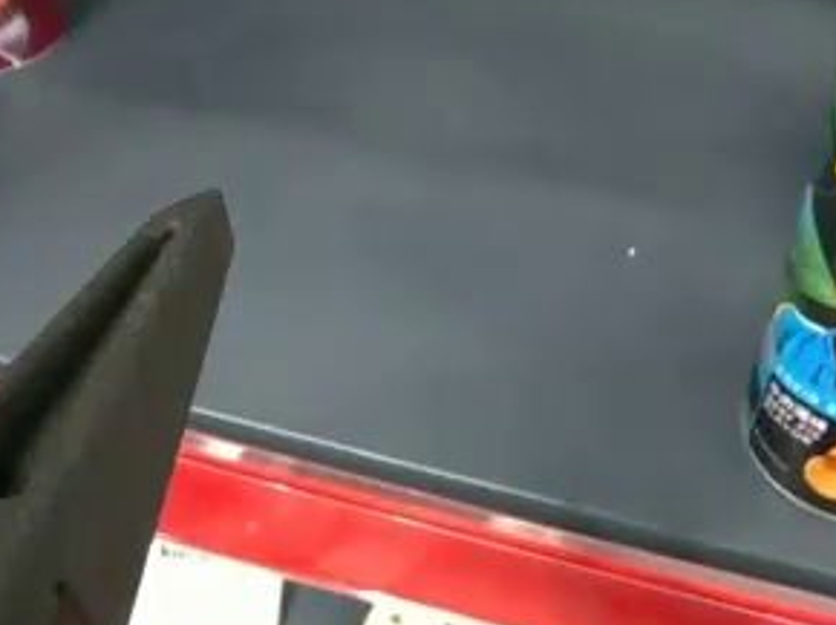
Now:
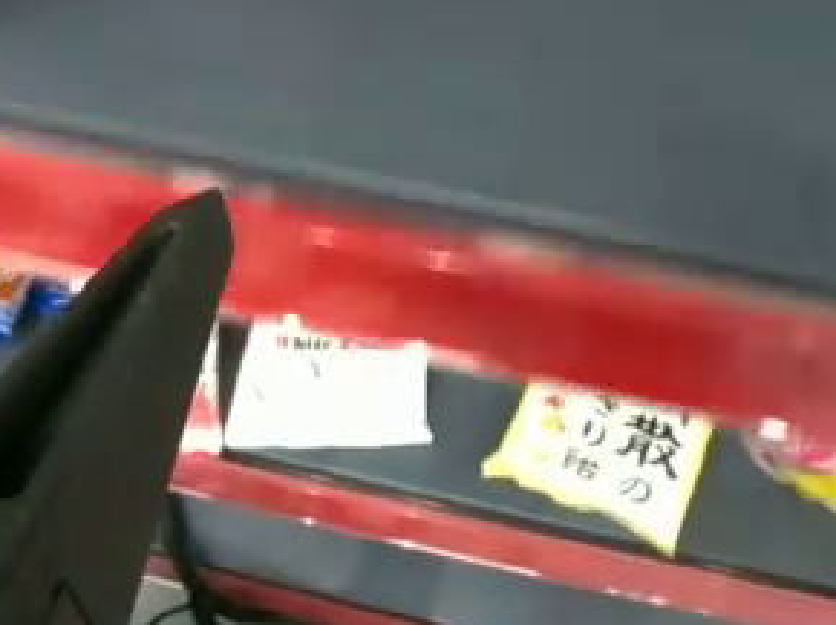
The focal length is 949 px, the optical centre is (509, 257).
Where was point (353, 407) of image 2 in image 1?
[211, 616]
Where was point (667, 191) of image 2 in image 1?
[299, 393]
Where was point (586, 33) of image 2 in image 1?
[276, 269]
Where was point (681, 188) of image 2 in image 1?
[311, 392]
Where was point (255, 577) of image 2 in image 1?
out of view
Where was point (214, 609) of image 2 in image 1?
out of view
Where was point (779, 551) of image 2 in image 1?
out of view
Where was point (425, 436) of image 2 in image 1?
out of view
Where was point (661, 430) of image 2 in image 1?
out of view
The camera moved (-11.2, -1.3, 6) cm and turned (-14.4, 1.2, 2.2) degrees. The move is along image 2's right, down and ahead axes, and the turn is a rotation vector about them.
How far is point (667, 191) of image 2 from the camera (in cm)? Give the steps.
Same point in image 1: (299, 393)
Lens distortion: small
With the camera's turn undone = (299, 393) rotated by (14.4, -1.2, -2.2) degrees = (280, 162)
Disparity in x = 280 - 667 = -387 px
Pixels from centre = 280 - 509 = -229 px
Depth = (focal length * move right - pixels from centre * move ahead) / disparity = (949 * (-11.2) - (-229) * 6) / (-387) = (-10628.8 - (-1374)) / (-387) = -9254.8 / (-387) = 23.9 cm
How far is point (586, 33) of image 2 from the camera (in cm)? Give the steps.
Same point in image 1: (276, 269)
Lens distortion: small
With the camera's turn undone = (276, 269) rotated by (14.4, -1.2, -2.2) degrees = (244, 35)
Disparity in x = 244 - 586 = -342 px
Pixels from centre = 244 - 509 = -265 px
Depth = (focal length * move right - pixels from centre * move ahead) / disparity = (949 * (-11.2) - (-265) * 6) / (-342) = (-10628.8 - (-1590)) / (-342) = -9038.8 / (-342) = 26.4 cm
